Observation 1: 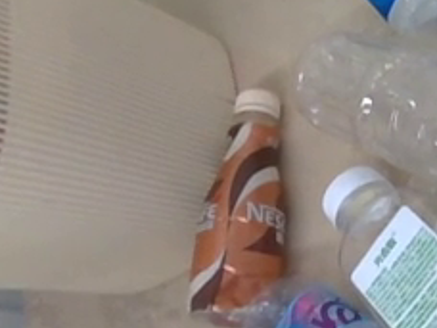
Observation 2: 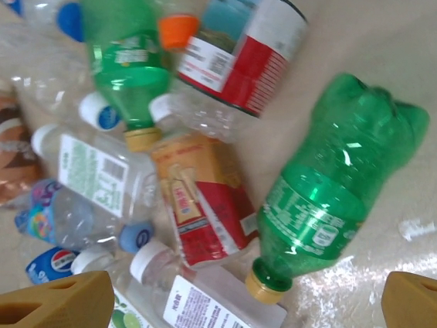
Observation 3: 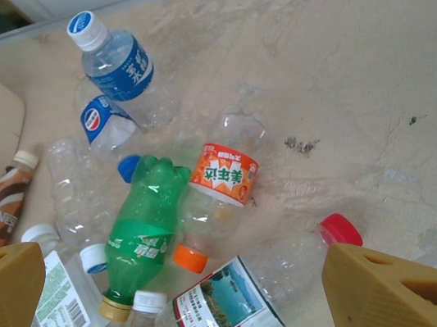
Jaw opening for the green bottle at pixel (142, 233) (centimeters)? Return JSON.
{"value_cm": 5.8}

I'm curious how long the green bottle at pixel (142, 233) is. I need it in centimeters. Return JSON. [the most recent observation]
{"value_cm": 15.4}

